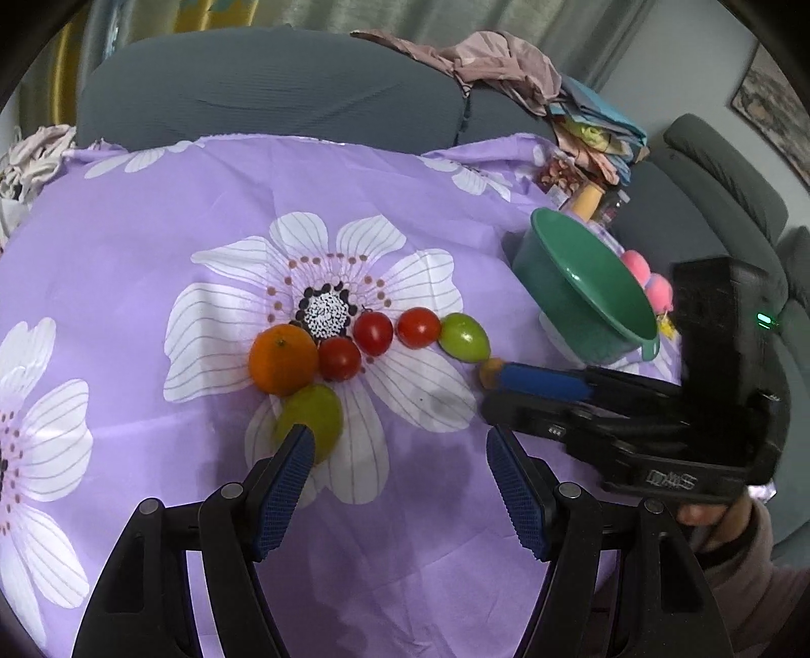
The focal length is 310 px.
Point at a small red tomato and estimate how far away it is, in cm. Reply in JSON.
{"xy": [417, 325], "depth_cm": 22.1}
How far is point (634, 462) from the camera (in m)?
0.08
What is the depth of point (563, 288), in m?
0.25
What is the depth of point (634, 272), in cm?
53.0
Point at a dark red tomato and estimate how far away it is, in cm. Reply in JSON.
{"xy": [338, 355], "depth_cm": 18.8}
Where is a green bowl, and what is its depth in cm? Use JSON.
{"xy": [603, 316], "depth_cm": 22.9}
